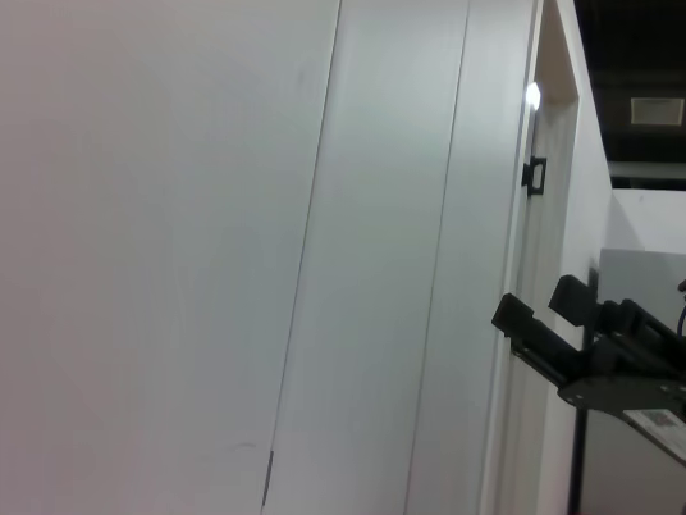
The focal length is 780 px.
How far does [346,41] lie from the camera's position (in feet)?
2.033

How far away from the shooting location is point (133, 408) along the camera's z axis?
0.450 m

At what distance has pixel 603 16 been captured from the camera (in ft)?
14.648

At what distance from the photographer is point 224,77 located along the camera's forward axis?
18.72 inches

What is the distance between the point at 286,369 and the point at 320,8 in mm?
271

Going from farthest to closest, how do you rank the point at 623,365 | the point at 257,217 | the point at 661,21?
the point at 661,21 > the point at 257,217 > the point at 623,365

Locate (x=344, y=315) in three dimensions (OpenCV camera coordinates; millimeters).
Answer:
(2, 51, 683)

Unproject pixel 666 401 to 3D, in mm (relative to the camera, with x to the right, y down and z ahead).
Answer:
(142, 63, 346)

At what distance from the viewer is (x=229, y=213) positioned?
50.6 cm

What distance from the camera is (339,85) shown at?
0.620 meters

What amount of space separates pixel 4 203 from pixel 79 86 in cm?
6.6

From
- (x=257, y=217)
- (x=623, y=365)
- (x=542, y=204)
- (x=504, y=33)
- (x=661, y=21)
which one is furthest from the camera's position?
(x=661, y=21)

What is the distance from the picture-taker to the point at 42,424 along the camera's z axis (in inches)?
15.33

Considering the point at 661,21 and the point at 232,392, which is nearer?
the point at 232,392

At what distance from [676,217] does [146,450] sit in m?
2.888

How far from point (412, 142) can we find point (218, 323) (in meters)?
0.355

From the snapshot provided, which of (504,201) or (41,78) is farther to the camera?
(504,201)

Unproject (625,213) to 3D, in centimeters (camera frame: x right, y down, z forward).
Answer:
(110.3, -17.3, 305.5)

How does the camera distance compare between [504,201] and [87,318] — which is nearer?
[87,318]

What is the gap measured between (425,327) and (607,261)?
201.8cm

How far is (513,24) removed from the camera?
108.8 cm

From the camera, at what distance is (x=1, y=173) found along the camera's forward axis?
13.66 inches

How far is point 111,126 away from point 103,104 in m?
0.014
